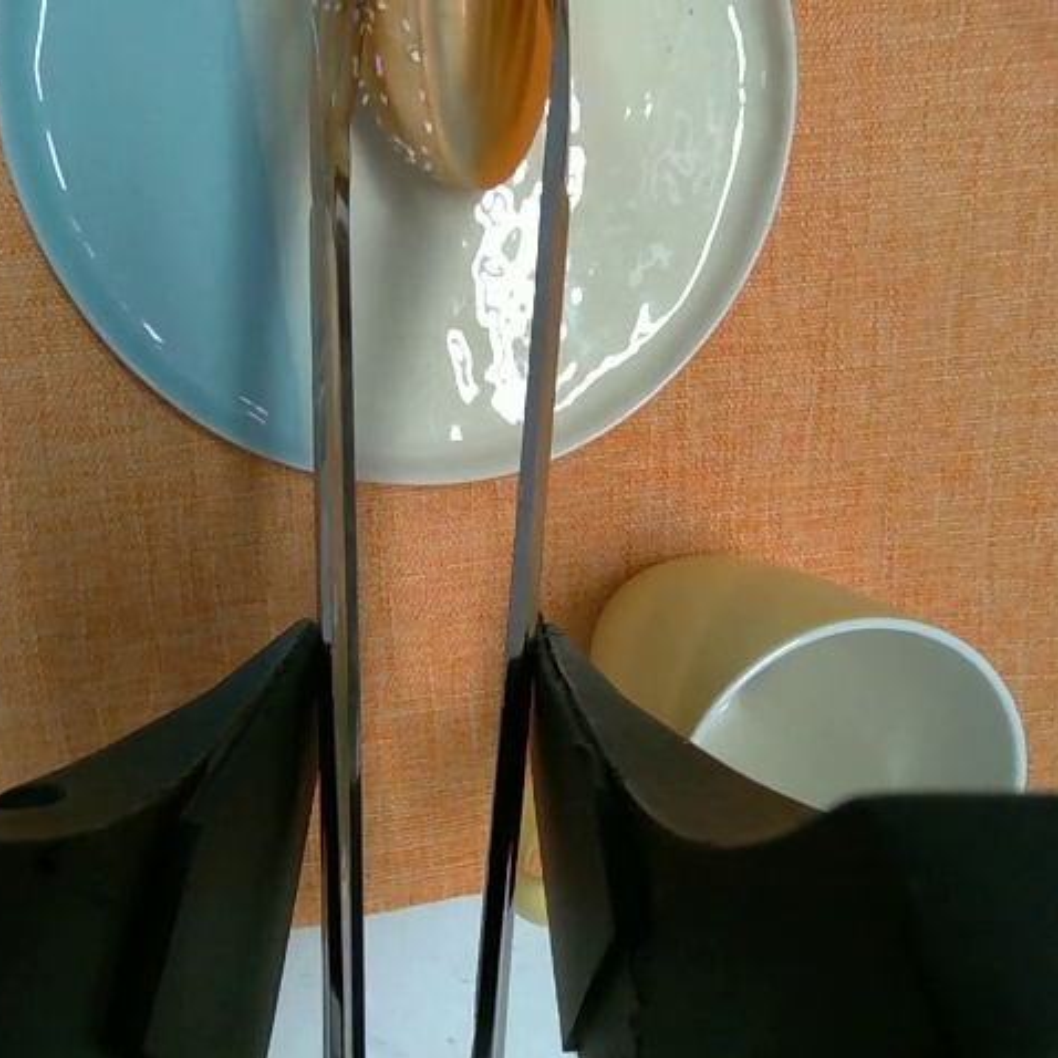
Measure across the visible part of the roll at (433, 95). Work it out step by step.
Physical size ≈ 4.4 cm
Endpoints: (361, 95), (547, 95)
Size in the image = 547 - 361 = 186 px
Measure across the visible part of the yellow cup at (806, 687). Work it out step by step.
Physical size ≈ 11.3 cm
Endpoints: (609, 602), (1025, 783)
Size in the image = √((1025 - 609)² + (783 - 602)²) = 454 px
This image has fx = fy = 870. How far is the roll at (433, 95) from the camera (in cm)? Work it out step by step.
Distance from the camera = focal length × physical size / size in the image = 870 × 4.4 / 186 = 20.6 cm
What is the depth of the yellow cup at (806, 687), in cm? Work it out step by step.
Distance from the camera = focal length × physical size / size in the image = 870 × 11.3 / 454 = 21.7 cm
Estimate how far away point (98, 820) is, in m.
0.065
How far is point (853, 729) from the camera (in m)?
0.224
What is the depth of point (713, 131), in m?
0.240
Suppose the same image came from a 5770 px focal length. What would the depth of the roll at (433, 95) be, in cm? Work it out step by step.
Distance from the camera = focal length × physical size / size in the image = 5770 × 4.4 / 186 = 136.5 cm
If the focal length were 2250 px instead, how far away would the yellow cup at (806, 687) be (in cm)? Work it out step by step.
Distance from the camera = focal length × physical size / size in the image = 2250 × 11.3 / 454 = 56.0 cm
